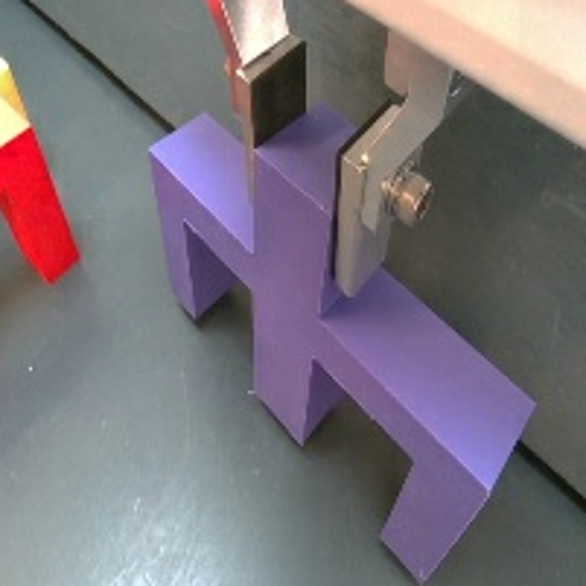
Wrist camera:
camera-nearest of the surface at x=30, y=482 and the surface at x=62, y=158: The surface at x=30, y=482
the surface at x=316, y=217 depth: 13 centimetres
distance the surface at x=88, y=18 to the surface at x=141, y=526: 28 centimetres
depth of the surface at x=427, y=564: 16 centimetres
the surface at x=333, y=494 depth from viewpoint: 20 centimetres
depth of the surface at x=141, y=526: 19 centimetres
